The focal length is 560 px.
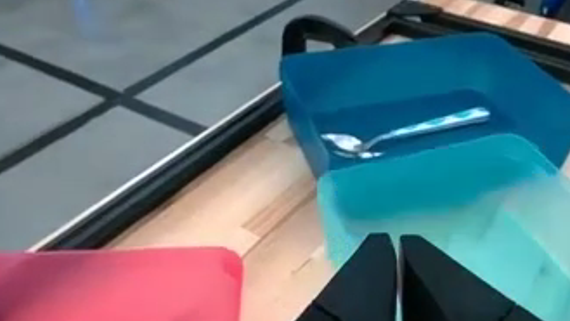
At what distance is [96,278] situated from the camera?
0.37m

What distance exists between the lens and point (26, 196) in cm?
176.6

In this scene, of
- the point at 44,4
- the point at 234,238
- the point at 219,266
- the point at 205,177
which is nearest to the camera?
the point at 219,266

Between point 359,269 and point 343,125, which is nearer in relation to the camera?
point 359,269

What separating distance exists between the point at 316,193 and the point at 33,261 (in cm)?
23.1

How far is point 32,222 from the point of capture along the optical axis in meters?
1.67

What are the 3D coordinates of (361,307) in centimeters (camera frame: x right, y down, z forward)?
(1.0, 1.9, 7.3)

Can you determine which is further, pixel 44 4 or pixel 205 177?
pixel 44 4

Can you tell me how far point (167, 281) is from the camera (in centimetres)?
37.0

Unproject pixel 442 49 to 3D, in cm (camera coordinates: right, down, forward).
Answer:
(17.6, -12.4, 61.1)

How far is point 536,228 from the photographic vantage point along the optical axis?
0.45 meters

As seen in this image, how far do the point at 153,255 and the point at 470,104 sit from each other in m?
0.40

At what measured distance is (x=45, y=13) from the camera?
2.87 meters

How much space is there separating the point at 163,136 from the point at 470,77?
4.930 ft

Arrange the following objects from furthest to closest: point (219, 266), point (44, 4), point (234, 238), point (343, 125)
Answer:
1. point (44, 4)
2. point (343, 125)
3. point (234, 238)
4. point (219, 266)

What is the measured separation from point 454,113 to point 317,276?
0.853ft

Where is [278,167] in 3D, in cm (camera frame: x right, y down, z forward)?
(-0.5, 0.7, 53.2)

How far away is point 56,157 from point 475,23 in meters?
1.55

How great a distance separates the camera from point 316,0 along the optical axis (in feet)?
9.65

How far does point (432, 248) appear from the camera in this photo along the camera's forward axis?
9.6 cm

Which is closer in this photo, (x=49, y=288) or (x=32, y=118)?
(x=49, y=288)

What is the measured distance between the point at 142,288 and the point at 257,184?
16.5 cm

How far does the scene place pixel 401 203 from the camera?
0.47m
